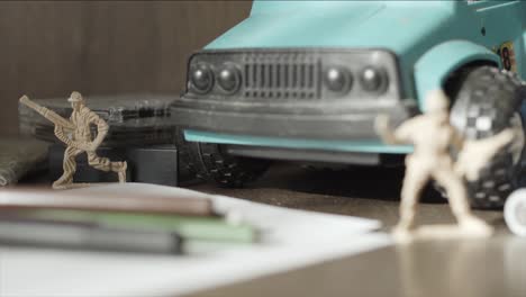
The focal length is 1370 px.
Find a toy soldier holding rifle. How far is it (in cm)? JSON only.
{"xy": [440, 167], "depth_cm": 54.1}
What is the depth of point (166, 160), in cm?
68.8
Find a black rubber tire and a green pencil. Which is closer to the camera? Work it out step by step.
Black rubber tire: pixel (218, 163), depth ≈ 66.8 cm
Green pencil: pixel (157, 223), depth ≈ 50.9 cm
Compare the depths: 50.9 < 66.8
Closer: green pencil
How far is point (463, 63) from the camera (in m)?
0.603
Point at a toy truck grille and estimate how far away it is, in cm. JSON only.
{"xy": [281, 75], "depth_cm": 60.5}
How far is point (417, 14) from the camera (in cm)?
62.3
